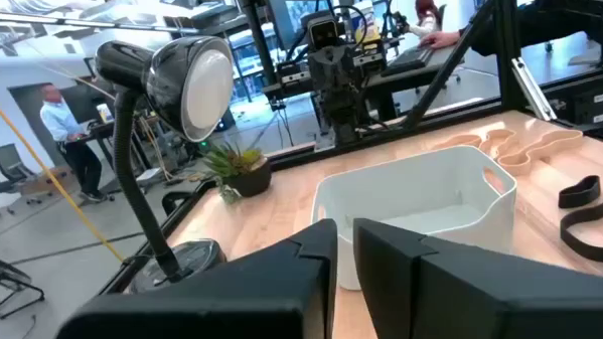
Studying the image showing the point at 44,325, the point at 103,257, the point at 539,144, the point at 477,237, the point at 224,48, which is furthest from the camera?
the point at 103,257

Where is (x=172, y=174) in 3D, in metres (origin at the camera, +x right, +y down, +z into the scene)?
(-1.737, 0.069, 4.432)

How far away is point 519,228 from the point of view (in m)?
0.345

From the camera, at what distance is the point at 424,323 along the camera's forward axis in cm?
6.0

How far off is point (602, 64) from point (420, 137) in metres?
0.431

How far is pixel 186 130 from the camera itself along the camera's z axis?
381 mm

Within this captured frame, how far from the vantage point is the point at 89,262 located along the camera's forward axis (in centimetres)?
273.6

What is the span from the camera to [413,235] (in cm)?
7.6

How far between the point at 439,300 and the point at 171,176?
459.6cm

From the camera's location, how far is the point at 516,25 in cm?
63.1

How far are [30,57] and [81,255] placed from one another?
2.862 meters

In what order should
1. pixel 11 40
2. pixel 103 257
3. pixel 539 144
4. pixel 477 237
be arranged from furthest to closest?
pixel 11 40 → pixel 103 257 → pixel 539 144 → pixel 477 237

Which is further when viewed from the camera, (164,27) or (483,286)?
(164,27)

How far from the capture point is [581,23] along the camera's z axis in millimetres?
804

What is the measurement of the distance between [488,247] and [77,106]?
4.575 m

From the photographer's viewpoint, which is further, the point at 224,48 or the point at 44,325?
the point at 44,325

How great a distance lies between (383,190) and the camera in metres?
0.424

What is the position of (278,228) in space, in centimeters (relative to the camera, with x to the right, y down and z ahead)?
(-3.7, 9.4, 51.6)

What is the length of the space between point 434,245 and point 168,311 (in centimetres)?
5.2

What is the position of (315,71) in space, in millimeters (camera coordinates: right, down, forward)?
(23, -162, 542)

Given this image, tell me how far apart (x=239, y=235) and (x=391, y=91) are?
879 millimetres

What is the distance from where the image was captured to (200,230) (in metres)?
0.598

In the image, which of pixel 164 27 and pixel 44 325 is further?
pixel 164 27
